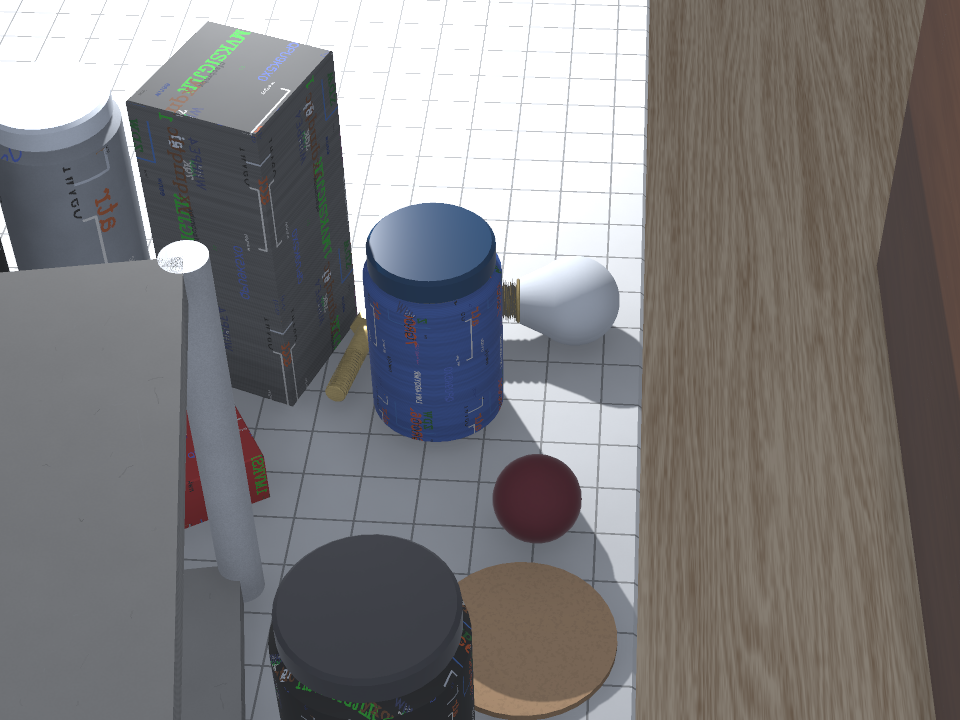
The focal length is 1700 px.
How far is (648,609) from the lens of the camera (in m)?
1.674

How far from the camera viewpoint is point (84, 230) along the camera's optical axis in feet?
3.076

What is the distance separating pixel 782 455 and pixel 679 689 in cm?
32.8

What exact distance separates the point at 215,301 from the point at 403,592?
0.480 ft

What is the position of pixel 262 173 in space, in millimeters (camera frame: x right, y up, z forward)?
(-105, 90, 825)

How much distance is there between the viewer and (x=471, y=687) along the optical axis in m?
0.701

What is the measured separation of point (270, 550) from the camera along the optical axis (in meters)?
0.862

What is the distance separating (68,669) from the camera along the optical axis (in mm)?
550

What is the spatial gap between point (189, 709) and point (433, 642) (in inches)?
6.62

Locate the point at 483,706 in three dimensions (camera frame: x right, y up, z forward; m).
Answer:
(0.002, -0.160, 0.787)

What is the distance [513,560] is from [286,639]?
21.3cm

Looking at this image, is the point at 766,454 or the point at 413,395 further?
the point at 766,454

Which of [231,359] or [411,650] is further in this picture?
[231,359]

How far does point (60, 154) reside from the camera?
2.967 ft

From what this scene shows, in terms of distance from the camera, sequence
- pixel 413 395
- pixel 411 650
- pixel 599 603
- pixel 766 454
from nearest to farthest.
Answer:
pixel 411 650 < pixel 599 603 < pixel 413 395 < pixel 766 454

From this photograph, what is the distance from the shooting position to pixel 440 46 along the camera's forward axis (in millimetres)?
1189

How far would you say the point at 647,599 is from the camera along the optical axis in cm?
168.3
